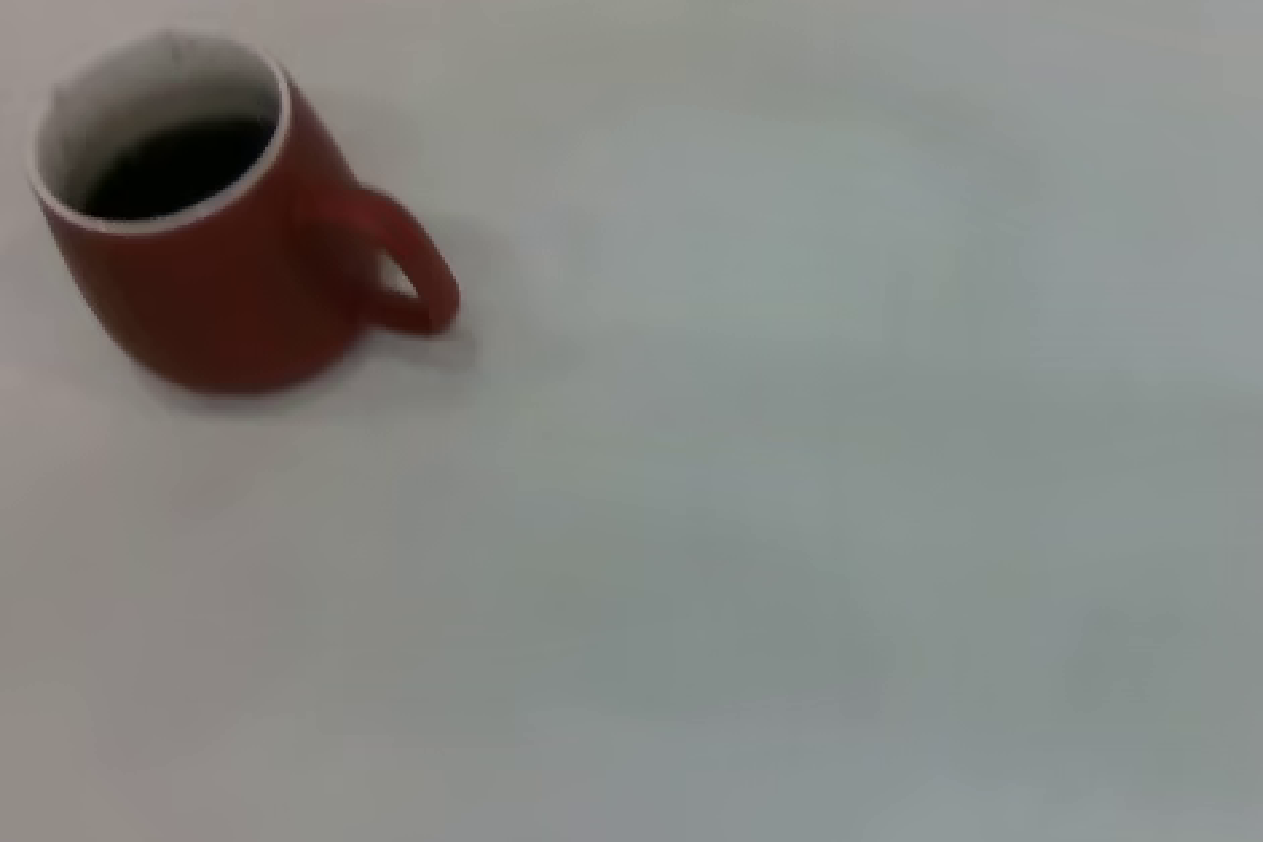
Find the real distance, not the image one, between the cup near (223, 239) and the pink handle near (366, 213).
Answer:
Estimated: 1.7 in.
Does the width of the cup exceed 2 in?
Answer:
Yes.
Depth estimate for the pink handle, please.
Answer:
It's about 20.4 in away.
